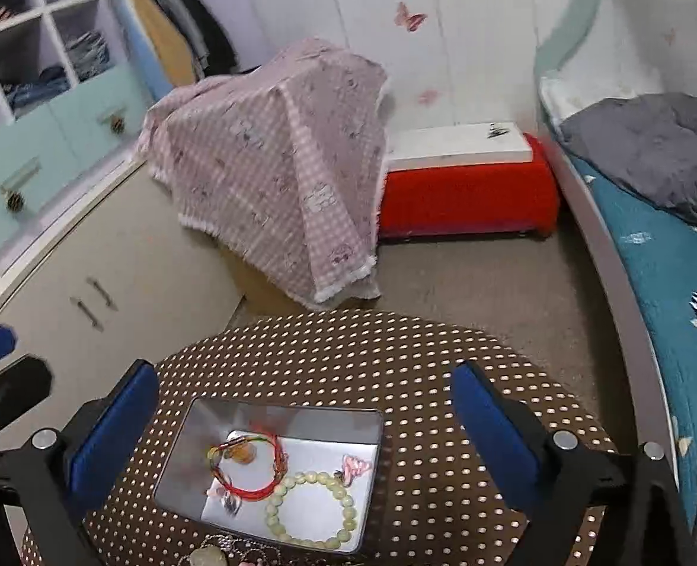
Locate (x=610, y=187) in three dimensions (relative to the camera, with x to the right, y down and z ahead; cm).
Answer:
(78.0, -25.8, 84.4)

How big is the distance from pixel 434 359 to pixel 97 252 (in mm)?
835

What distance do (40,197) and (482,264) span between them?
1462 millimetres

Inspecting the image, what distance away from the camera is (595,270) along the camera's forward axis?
1183 millimetres

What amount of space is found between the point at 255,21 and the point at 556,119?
4.034ft

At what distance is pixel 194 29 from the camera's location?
3.366 feet

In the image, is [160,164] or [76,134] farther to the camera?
[160,164]

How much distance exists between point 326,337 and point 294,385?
60 mm

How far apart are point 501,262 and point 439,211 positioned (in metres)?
0.313

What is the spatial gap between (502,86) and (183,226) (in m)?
1.345

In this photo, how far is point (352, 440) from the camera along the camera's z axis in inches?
10.29

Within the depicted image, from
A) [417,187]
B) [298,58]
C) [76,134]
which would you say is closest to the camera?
[76,134]

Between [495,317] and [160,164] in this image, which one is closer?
[160,164]

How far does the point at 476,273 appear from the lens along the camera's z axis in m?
1.324

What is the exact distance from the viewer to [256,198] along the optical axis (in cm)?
98.7

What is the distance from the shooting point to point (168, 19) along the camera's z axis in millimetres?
905

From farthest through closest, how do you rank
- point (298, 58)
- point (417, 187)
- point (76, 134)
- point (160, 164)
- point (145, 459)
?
point (417, 187)
point (298, 58)
point (160, 164)
point (76, 134)
point (145, 459)

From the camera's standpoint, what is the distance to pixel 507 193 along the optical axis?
4.049 ft

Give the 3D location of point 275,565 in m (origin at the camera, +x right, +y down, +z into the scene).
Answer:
(-0.044, 0.202, 0.200)

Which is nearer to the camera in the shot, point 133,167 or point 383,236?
point 133,167

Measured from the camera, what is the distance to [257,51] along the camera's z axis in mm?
1255

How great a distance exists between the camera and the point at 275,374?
0.336 m

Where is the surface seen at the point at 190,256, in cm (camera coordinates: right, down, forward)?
(-50.6, -8.2, 110.0)
